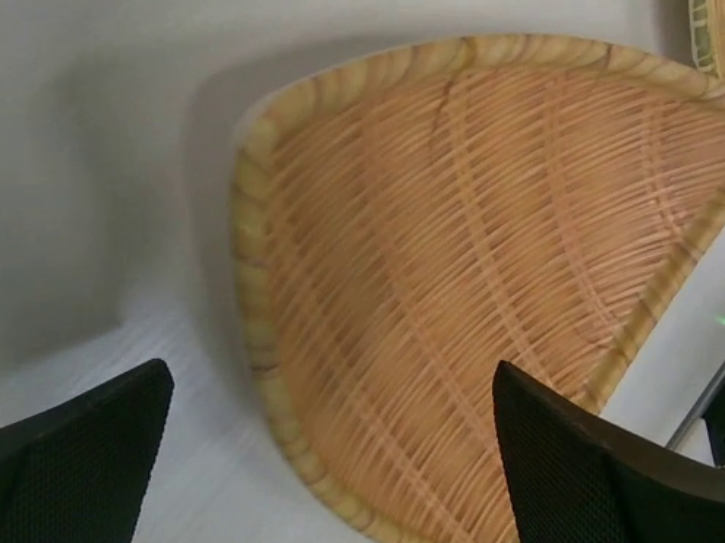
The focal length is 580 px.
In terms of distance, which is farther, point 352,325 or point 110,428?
point 352,325

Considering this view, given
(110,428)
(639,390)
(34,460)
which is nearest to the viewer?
(34,460)

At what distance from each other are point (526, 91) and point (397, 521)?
16.3cm

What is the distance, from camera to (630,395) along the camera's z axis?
0.35 meters

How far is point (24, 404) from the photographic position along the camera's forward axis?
0.15 meters

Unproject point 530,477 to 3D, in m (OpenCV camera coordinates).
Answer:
(0.034, 0.042, 0.114)

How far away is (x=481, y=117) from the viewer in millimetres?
196

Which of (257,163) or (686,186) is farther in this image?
(686,186)

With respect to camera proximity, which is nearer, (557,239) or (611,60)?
(611,60)

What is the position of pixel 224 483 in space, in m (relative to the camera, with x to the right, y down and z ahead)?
(-0.048, 0.074, 0.194)

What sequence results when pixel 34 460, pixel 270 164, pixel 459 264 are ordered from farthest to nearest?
pixel 459 264, pixel 270 164, pixel 34 460

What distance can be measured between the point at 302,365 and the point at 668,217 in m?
0.17

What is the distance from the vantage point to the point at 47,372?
152mm

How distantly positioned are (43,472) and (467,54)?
145mm

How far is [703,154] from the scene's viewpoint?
0.765 feet

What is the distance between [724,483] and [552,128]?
16.5 centimetres

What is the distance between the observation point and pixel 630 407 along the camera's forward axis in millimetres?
359

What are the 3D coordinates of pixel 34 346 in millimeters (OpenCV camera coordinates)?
(-87, 20, 149)

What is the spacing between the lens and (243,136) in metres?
0.12

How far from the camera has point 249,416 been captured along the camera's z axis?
194 mm

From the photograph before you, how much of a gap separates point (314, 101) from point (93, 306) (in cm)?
8.2

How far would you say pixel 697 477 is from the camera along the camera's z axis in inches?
2.98

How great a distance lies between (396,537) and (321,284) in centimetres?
10.6
